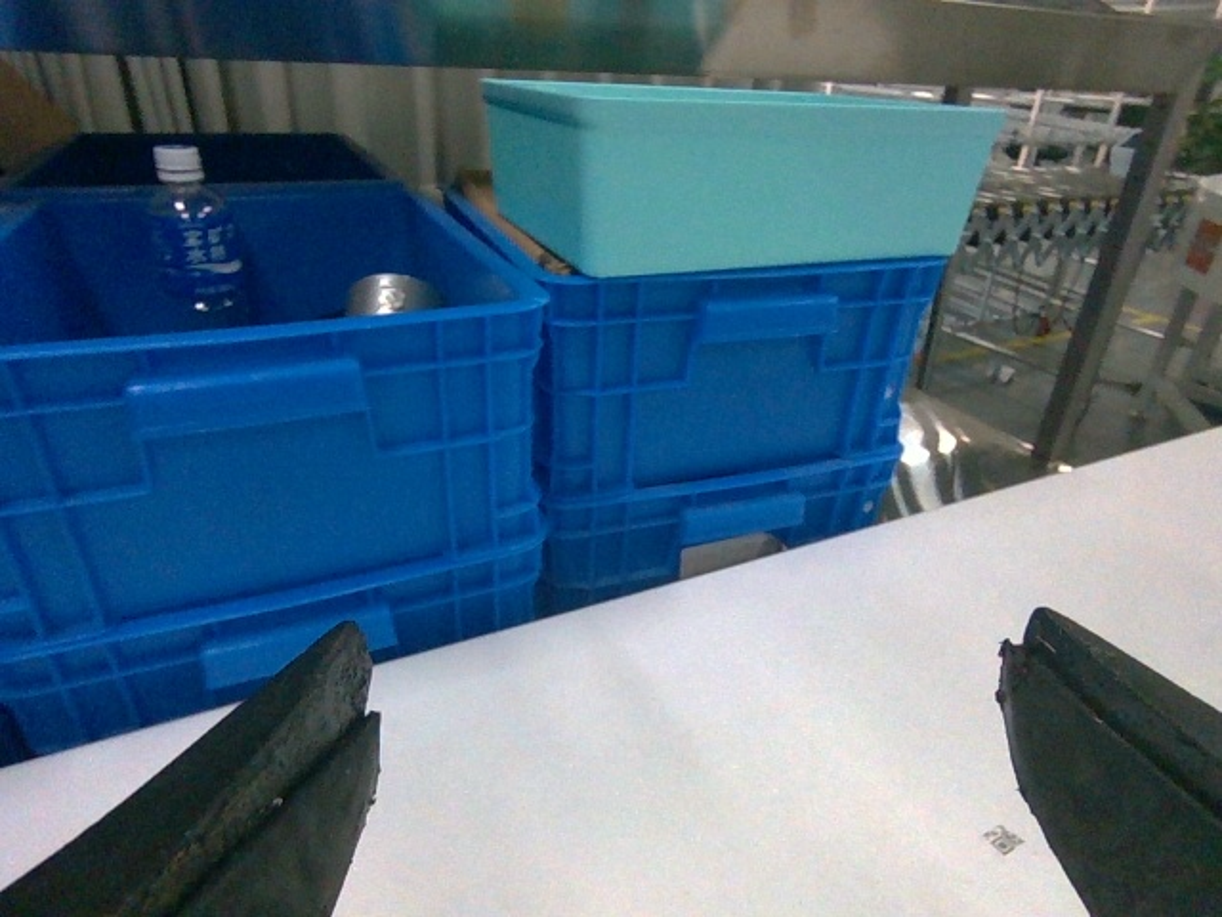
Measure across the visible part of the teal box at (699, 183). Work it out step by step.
Real span ≈ 35.0 cm
Edges: (495, 175), (972, 195)
Apparent span = √((972 − 495)² + (195 − 175)²) = 477 px
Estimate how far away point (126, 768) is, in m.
0.389
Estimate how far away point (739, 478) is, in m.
0.586
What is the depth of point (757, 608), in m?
0.531
